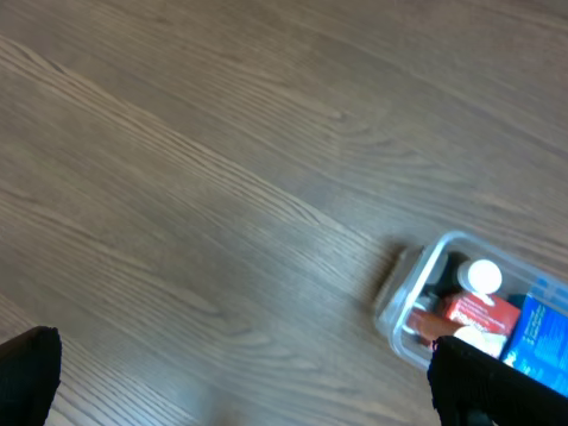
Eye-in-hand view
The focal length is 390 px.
(1) how far r the fingers from the container seen at (421, 261)
[A] 55.3 cm [B] 32.1 cm
Solution: B
(2) What's the approach-axis offset to the white cap seen at (478, 273) from the fingertips?
[A] 11.1 cm [B] 40.6 cm [C] 21.2 cm [D] 5.8 cm
Solution: C
(3) Which way is the white cap seen at (478, 273), left or right of the gripper jaws?
[A] right [B] left
Solution: A
